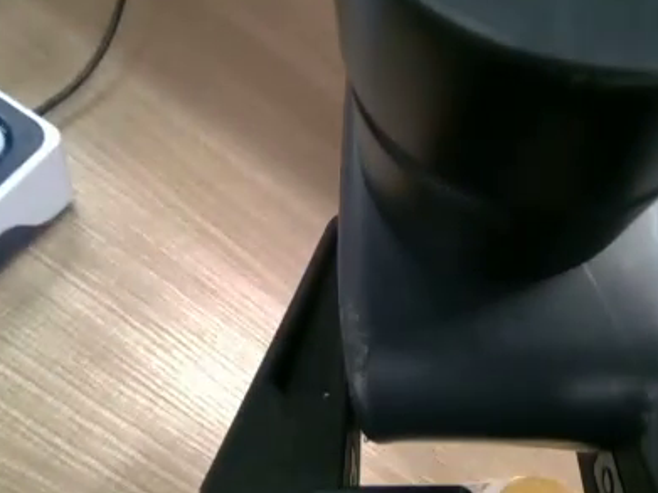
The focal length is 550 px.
> How far back from the lens is the point at (276, 46)?
0.439 meters
> Distance from camera to the point at (61, 256): does it exceed 0.45 meters?
Nope
> farther from camera: the point at (29, 364) or the point at (258, 273)?
The point at (258, 273)
> depth of the point at (31, 424)
0.295 meters
> Tell me how far it is between the point at (31, 424) and the point at (258, 273).
0.145 meters
